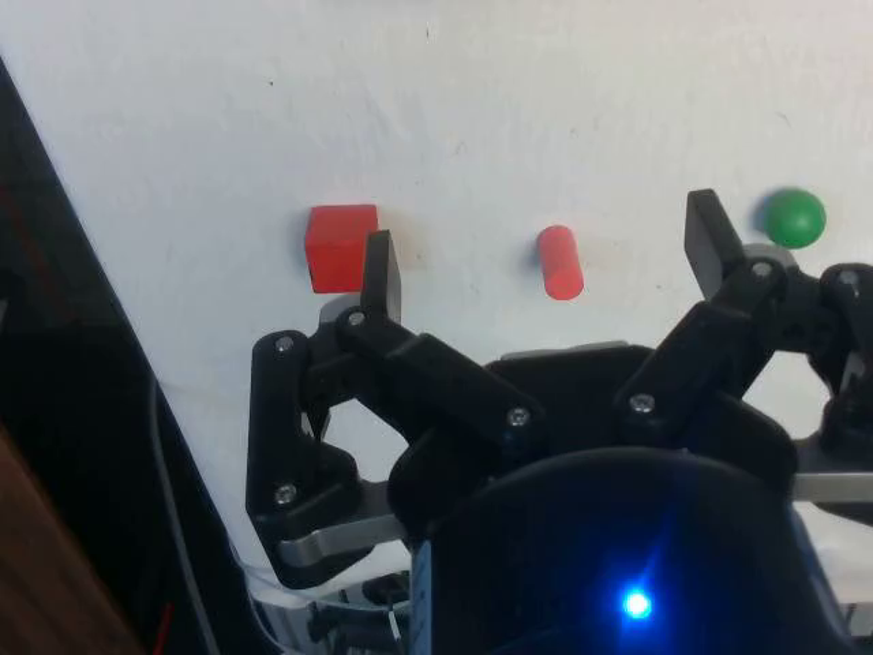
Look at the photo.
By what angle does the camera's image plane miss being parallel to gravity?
~51 deg.
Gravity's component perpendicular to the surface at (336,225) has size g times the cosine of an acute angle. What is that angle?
~89 deg.
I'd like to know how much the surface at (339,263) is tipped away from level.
~3 deg.
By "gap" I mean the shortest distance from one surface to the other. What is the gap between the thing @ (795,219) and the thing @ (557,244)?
~14.0 cm.
